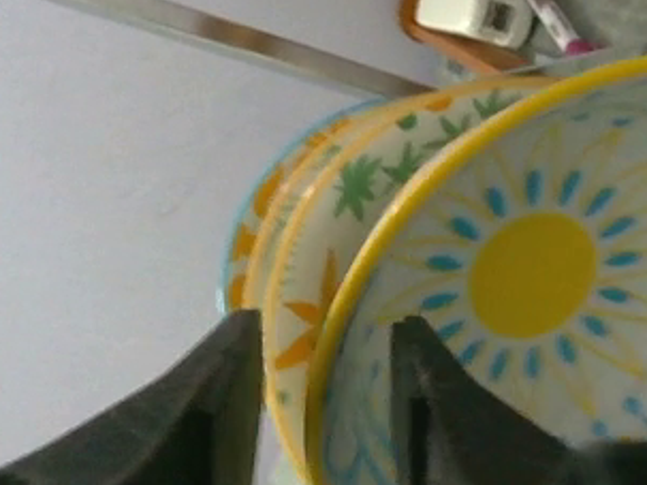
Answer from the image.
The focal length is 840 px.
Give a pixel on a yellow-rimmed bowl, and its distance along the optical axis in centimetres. (622,253), 17.4 centimeters
